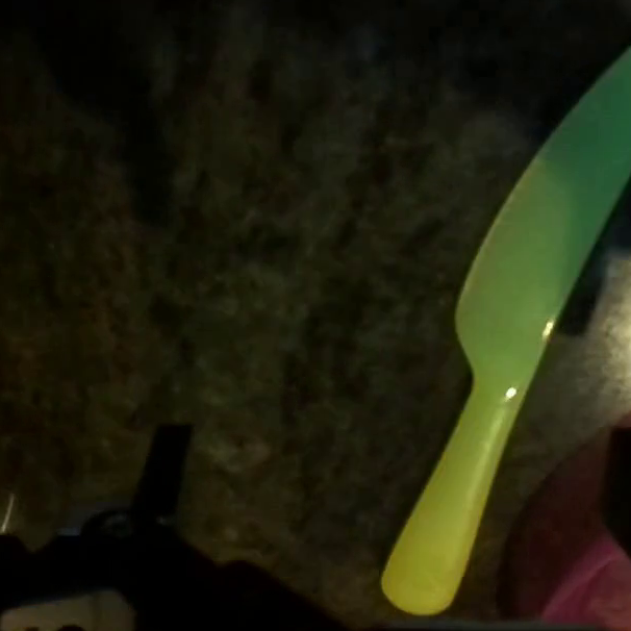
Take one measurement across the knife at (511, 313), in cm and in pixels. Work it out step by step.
Physical size ≈ 2.3 cm
Endpoints: (461, 291), (552, 331)
Size in pixels = √((552 − 461)² + (331 − 291)²) = 99 px
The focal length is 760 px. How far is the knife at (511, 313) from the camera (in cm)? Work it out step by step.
Distance = focal length × physical size ÷ size in pixels = 760 × 2.3 ÷ 99 = 17.7 cm
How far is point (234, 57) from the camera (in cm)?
16.3
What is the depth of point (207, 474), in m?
0.239
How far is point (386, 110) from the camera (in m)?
0.161
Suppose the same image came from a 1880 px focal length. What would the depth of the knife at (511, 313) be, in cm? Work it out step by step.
Distance = focal length × physical size ÷ size in pixels = 1880 × 2.3 ÷ 99 = 43.7 cm
